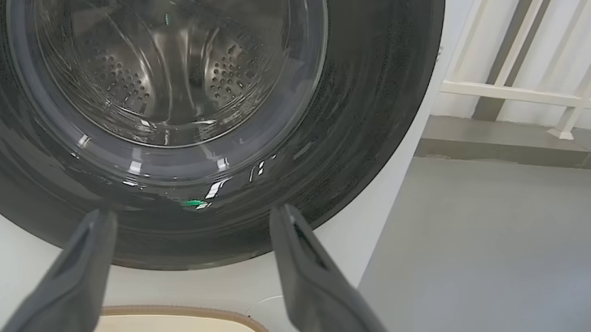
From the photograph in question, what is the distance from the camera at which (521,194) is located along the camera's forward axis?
4.390 feet

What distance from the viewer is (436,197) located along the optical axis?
1.212 m

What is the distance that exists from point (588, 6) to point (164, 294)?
1.506m

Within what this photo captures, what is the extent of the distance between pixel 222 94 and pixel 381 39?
0.167m

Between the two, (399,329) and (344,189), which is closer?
(344,189)

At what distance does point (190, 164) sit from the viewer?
446mm

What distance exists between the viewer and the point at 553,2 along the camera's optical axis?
55.02 inches

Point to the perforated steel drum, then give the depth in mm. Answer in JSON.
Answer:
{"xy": [165, 59], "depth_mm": 396}

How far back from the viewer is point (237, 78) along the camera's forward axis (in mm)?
427

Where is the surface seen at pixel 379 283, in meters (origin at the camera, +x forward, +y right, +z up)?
(0.846, 0.156, -0.228)

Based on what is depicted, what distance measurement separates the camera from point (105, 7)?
34.8 cm

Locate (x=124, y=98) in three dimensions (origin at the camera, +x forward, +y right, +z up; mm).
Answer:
(401, -181, 72)

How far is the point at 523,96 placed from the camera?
5.016ft

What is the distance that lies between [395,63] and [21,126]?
0.358 m

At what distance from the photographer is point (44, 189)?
0.365m

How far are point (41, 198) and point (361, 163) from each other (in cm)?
32.7

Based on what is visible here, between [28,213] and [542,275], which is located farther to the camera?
[542,275]

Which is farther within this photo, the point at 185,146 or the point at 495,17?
the point at 495,17
